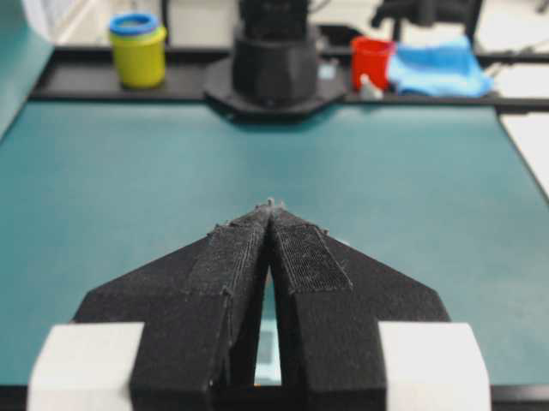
I wonder if pixel [422, 63] is further away from the camera than pixel [387, 174]. Answer yes or no.

Yes.

Less than 47 cm from the camera: is that where pixel [485, 99] is? Answer yes or no.

No.

How far does pixel [411, 54] lie from the point of view of this shot? Tell me briefly.

Looks like 100.7 cm.

Is the distance from the camera to pixel [159, 36] smaller than the distance from the camera to pixel [31, 178]? Answer yes or no.

No.

Give me the range from the camera to pixel [186, 211]. Tell me briefly.

Roughly 64.2 cm from the viewpoint.

So how far is pixel [411, 54] from pixel [387, 174]? Tell me briefly.

38.1 cm or so.

Taking depth into account, what's the distance between pixel [31, 178] and pixel [159, 36]? Tell me briefly.

~34.9 cm

